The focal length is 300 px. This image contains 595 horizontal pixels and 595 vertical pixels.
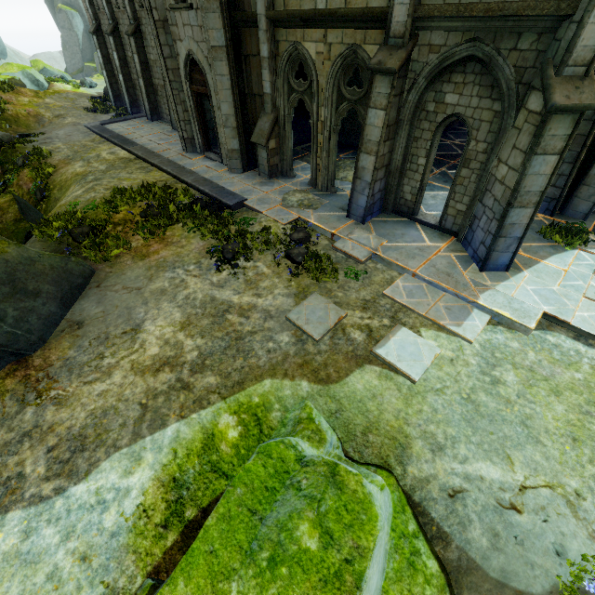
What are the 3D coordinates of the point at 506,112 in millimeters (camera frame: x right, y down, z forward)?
(4511, -3988, 6430)

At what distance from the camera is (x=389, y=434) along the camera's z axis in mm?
4965

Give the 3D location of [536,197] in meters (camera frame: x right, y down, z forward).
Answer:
(5.19, -2.17, 6.45)

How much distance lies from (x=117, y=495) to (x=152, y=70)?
2215 cm

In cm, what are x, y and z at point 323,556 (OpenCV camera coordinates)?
(27, 263, 302)

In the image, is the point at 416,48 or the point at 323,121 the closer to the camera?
the point at 416,48

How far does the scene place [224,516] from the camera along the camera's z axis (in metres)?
3.61

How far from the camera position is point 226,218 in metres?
9.72

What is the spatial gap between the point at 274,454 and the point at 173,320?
4270 mm

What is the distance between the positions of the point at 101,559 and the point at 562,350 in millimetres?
8689

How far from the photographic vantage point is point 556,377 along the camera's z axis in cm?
562

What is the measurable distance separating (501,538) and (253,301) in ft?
20.0

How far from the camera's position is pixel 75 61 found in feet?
166

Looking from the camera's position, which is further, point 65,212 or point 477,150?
point 65,212

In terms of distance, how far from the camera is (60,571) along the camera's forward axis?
12.9ft

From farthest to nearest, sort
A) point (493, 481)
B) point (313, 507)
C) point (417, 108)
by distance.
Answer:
point (417, 108) > point (493, 481) > point (313, 507)

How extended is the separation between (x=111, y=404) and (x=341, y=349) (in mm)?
4581

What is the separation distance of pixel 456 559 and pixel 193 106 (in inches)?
648

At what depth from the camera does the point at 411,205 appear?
30.6 feet

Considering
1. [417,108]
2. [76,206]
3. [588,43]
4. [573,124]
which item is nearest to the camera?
[588,43]

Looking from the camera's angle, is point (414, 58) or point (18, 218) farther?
point (18, 218)

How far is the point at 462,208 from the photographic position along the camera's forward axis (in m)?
8.27

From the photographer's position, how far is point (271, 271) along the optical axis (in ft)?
27.0
